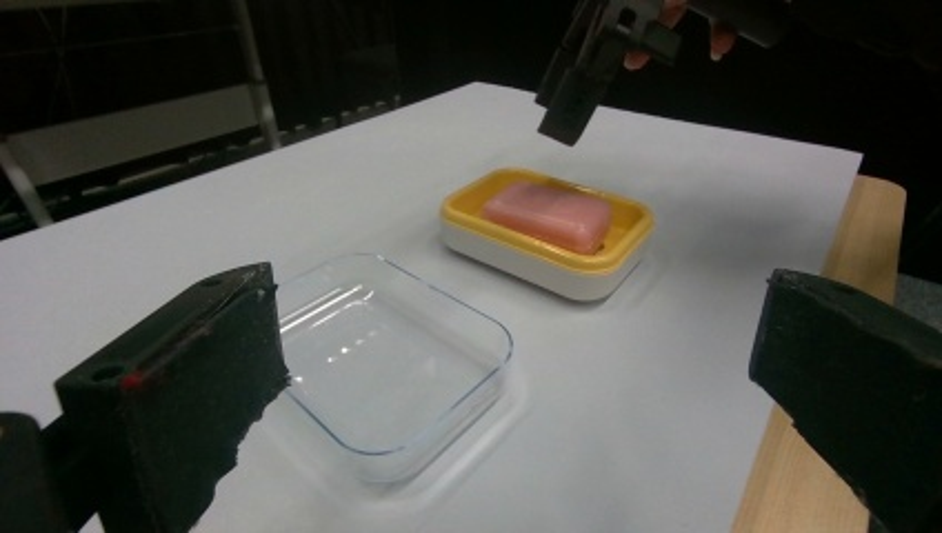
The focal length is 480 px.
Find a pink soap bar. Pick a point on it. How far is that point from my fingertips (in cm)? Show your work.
Where the fingertips would meet: at (512, 298), depth: about 11.4 cm
Pink soap bar: at (560, 216), depth: about 30.7 cm
Ahead = object depth - fingertip depth = 30.7 - 11.4 = 19.3 cm
Right of the fingertips: about 4.7 cm
Down from the fingertips: about -4.0 cm
Straight-line distance = sqrt(ahead^2 + right^2 + down^2) = sqrt(19.3^2 + 4.7^2 + (-4.0)^2) = 20.3 cm
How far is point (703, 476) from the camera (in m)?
0.204
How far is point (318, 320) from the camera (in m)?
0.287
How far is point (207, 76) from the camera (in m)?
1.926
